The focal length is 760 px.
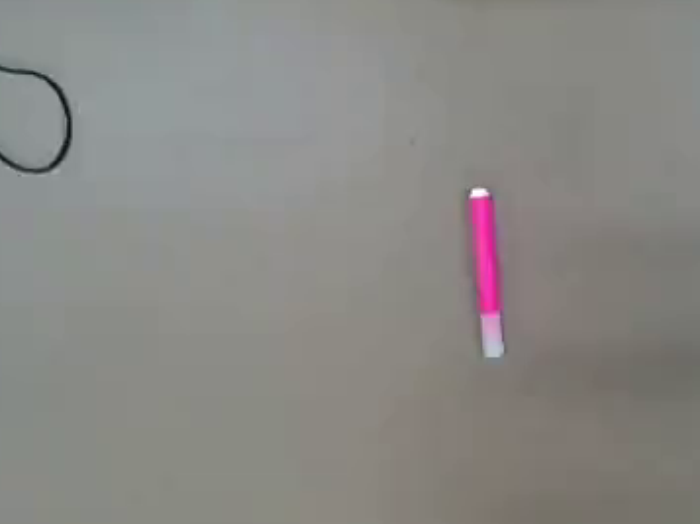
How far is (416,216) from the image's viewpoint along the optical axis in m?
0.60

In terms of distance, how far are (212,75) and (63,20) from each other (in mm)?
118

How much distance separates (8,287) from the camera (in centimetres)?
64.7

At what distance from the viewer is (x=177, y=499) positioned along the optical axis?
65.3 cm

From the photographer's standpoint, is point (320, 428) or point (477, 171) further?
point (320, 428)

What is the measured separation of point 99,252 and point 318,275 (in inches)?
6.92

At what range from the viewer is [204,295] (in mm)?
627

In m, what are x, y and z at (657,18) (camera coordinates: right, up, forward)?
(0.230, 0.182, 0.556)

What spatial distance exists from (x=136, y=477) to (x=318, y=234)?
0.26 m

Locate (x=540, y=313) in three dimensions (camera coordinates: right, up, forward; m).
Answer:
(0.152, -0.041, 0.594)

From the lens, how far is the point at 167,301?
631 mm

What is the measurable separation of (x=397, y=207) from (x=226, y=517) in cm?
30.0

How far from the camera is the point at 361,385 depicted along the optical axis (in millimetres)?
620

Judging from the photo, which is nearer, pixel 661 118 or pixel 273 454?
pixel 661 118

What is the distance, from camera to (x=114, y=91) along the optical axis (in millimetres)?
616

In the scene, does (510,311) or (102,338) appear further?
(102,338)

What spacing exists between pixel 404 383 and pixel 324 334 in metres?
0.08

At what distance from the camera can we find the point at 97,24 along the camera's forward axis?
0.61 meters

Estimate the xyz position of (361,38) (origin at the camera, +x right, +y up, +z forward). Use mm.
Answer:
(10, 167, 587)

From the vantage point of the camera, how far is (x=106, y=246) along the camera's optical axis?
2.074ft

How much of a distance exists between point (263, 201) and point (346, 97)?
103mm
